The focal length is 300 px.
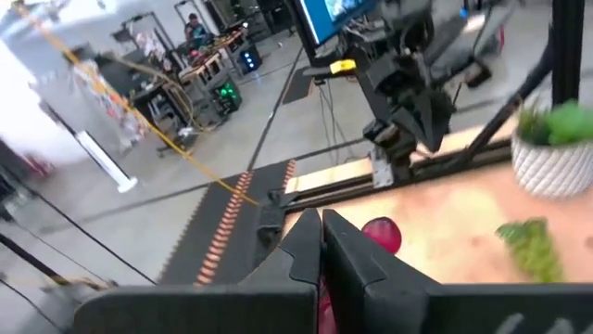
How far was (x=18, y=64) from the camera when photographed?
4.032m

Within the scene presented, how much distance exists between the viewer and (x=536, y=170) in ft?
1.910

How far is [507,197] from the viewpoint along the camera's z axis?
2.217ft

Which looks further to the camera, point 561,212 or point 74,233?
point 74,233

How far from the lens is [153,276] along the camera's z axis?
234.5 centimetres

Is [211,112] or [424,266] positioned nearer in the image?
[424,266]

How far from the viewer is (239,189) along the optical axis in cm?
291.3

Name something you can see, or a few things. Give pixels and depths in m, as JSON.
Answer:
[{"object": "white pot", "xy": [554, 166], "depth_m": 0.552}]

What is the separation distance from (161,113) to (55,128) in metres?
1.554

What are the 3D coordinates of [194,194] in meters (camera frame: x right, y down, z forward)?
(-1.122, 0.263, 3.210)

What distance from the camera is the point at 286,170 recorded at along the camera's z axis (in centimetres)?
286.5

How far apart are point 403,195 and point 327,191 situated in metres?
0.231

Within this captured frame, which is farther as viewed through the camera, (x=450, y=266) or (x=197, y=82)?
(x=197, y=82)

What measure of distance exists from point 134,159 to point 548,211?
544.3 centimetres

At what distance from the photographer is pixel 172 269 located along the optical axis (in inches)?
90.91

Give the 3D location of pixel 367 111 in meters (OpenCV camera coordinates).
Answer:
(0.731, -0.618, 3.200)

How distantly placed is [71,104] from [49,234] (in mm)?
1868

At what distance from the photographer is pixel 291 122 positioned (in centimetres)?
373.2
